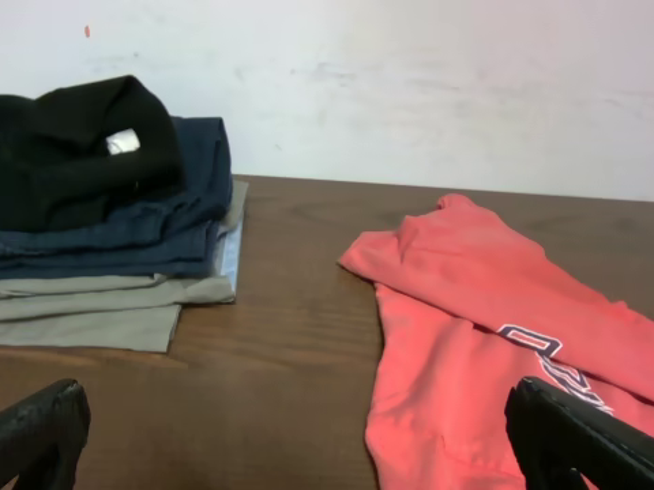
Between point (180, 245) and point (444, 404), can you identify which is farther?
point (180, 245)

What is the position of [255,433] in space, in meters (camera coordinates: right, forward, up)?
(-0.044, 0.270, -0.116)

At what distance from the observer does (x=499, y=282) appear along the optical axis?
1.374 ft

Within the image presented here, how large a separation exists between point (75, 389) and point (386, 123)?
0.550m

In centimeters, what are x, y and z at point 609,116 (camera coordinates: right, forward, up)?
(38.0, 61.6, 17.4)

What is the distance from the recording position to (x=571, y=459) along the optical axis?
0.078 m

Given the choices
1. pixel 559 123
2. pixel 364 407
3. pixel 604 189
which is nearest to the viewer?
pixel 364 407

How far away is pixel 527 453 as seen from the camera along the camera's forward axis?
9.1cm

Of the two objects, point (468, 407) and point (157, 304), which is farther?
point (157, 304)

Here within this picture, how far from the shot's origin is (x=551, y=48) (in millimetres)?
559

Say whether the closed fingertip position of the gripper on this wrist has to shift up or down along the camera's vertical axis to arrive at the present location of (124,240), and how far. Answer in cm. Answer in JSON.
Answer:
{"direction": "up", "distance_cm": 3.8}

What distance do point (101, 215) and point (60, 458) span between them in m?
0.312

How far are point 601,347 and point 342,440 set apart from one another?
245 mm

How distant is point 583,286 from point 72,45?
611 mm

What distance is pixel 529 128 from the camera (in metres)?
0.613

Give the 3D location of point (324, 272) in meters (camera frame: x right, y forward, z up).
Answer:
(-0.003, 0.427, -0.027)

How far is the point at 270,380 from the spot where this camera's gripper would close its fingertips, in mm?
223

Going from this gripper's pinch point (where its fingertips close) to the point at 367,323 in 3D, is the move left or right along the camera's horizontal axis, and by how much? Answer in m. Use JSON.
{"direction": "right", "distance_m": 0.040}

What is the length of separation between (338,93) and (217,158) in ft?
0.627

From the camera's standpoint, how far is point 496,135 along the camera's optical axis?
2.011 feet

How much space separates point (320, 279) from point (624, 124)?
50.1 centimetres

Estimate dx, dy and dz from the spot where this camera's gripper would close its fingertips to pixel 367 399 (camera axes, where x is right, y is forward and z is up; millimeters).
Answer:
(34, 211, -72)

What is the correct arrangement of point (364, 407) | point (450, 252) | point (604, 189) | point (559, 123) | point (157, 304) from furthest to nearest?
point (604, 189), point (559, 123), point (450, 252), point (157, 304), point (364, 407)

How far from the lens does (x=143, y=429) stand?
26.0cm

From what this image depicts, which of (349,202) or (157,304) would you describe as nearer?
(157,304)

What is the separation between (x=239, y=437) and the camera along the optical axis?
26.5cm

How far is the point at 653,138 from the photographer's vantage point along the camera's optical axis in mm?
640
